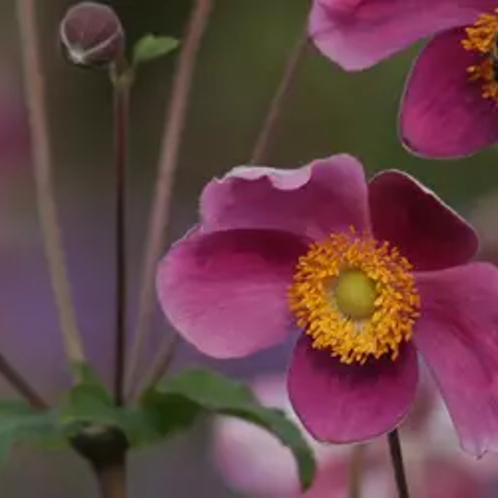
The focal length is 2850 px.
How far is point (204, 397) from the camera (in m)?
0.491
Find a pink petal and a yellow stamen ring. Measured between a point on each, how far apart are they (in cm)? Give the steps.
Pink petal: at (475, 351), depth ≈ 43.6 cm
Yellow stamen ring: at (355, 297), depth ≈ 44.0 cm
Difference in the image plane ≈ 2.0 cm
Depth difference = 44.0 - 43.6 = 0.4 cm
Total distance = √(difference in the image plane² + depth difference²) = √(2.0² + 0.4²) = 2.0 cm
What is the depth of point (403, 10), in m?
0.439
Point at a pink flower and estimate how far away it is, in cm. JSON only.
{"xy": [349, 299], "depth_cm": 44.1}
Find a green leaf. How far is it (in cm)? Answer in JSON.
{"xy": [242, 409], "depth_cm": 48.6}
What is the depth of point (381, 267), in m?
0.441
